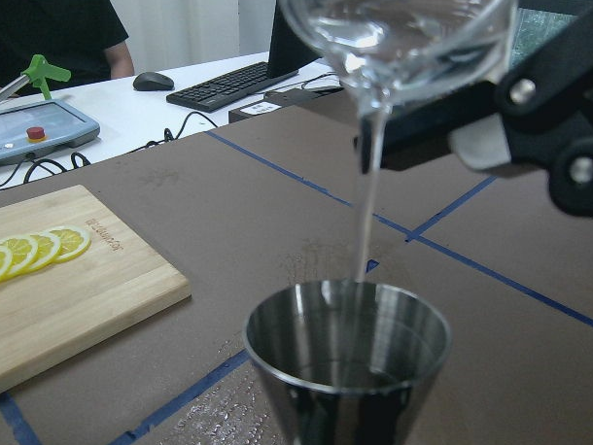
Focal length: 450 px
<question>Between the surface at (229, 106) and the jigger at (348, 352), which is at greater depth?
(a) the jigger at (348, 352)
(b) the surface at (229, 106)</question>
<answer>b</answer>
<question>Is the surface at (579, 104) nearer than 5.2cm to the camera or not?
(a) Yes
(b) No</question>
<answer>b</answer>
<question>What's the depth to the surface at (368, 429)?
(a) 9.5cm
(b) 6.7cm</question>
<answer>a</answer>
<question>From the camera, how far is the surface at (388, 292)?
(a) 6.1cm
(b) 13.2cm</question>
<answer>b</answer>
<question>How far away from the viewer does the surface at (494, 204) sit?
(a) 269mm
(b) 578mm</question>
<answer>b</answer>
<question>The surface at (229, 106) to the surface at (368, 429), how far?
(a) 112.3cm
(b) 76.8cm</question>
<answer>a</answer>
